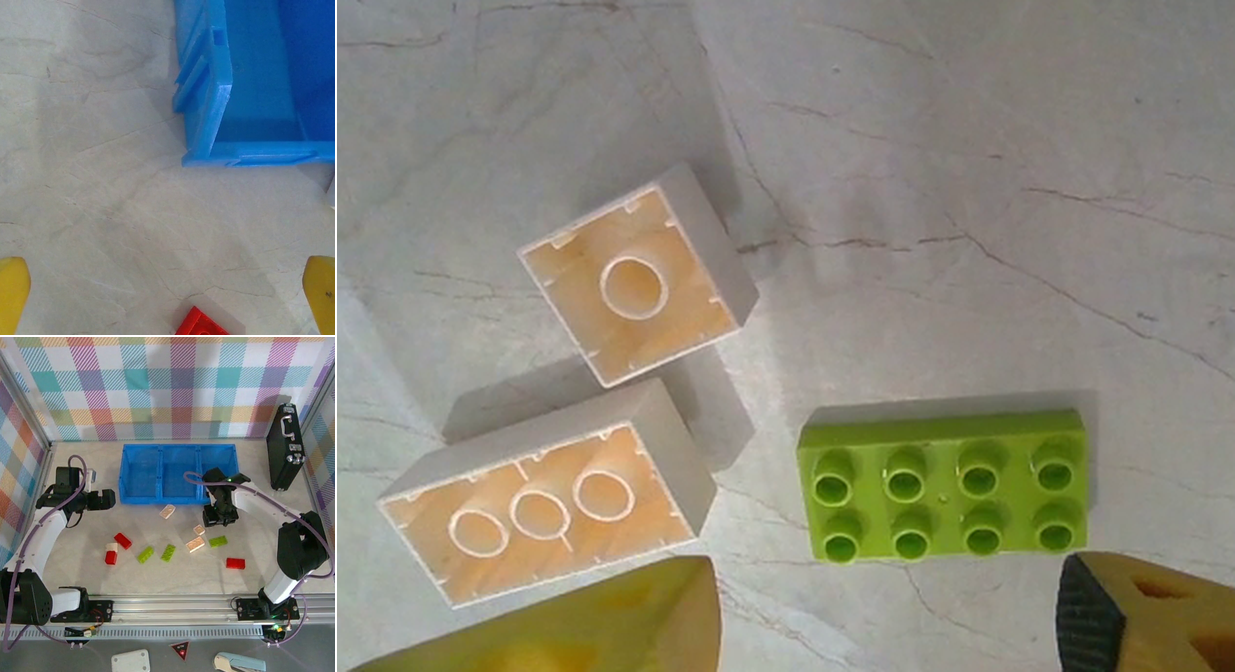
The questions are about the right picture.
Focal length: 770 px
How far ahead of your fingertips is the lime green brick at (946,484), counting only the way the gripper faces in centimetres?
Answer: Estimated 6.8 centimeters.
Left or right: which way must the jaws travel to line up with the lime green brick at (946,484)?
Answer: Right.
